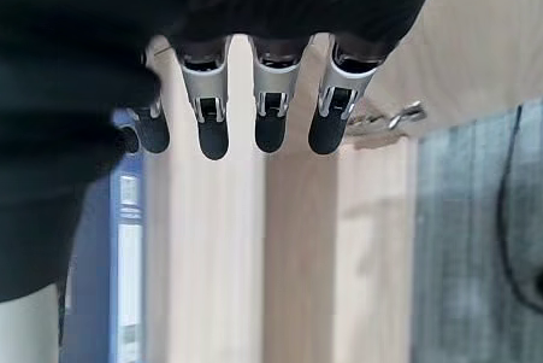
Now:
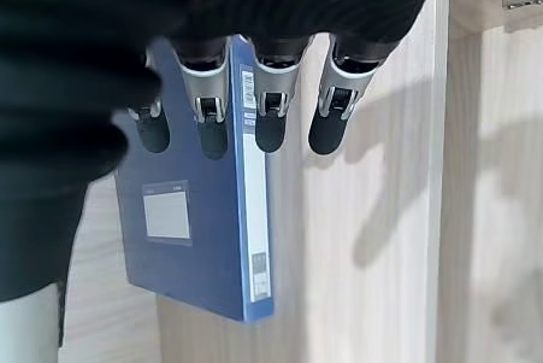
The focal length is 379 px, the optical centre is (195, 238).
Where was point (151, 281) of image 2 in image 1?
hidden
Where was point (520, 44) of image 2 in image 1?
[364, 158]
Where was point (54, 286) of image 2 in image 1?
on the gripper
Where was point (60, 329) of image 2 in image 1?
on the gripper
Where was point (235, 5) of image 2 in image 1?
on the gripper
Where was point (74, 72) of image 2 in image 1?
on the gripper
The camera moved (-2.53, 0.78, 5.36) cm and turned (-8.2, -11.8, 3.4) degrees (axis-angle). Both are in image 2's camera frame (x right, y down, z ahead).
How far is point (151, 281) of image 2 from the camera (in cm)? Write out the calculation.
Same point in image 1: hidden, so can't triangulate
Estimated depth ~ 43.8 cm
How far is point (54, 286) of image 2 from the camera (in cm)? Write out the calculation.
Same point in image 1: it moves with the camera, so can't triangulate
Estimated depth ~ 6.5 cm
